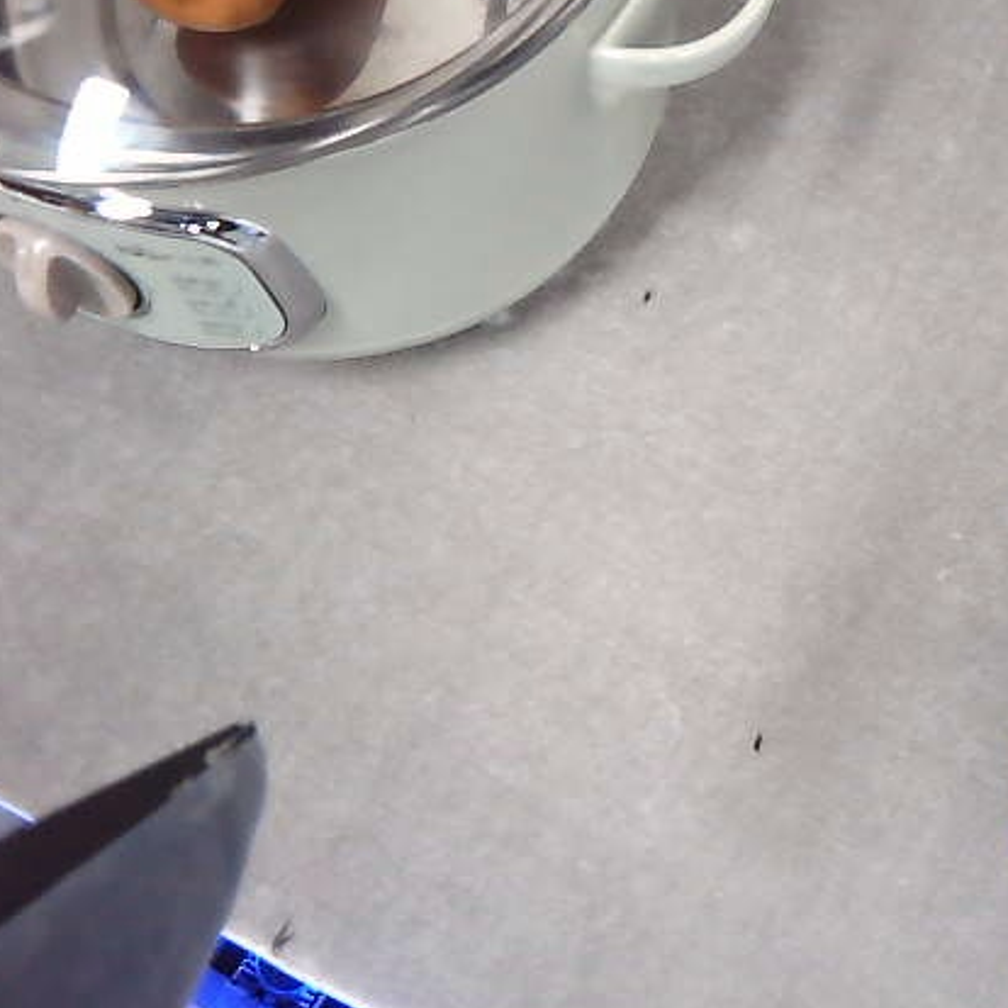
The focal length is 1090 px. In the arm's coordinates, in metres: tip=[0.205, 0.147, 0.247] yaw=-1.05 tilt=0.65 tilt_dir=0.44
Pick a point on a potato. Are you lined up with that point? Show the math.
Potato: at (215, 6)
Spot straight below the gripper: (612, 818)
Error right in the image ≈ -0.128 m
Error up in the image ≈ 0.235 m
Image right, in the arm's axes = (cos(yaw), sin(yaw)) = (cos(-1.05), sin(-1.05)) = (0.498, -0.867)
Image up, in the arm's axes = (-sin(yaw), cos(yaw)) = (0.867, 0.498)
Move = error right × image right + error up × image up = -0.128 × (0.498, -0.867) + 0.235 × (0.867, 0.498) = (0.140, 0.228) m
Goal = tip + move = (0.205, 0.147) + (0.140, 0.228) = (0.345, 0.375) m
Length of the move = √(0.140² + 0.228²) = 0.268 m
Lined up (within 0.02 m)? 0.268 ≥ 0.02, so no
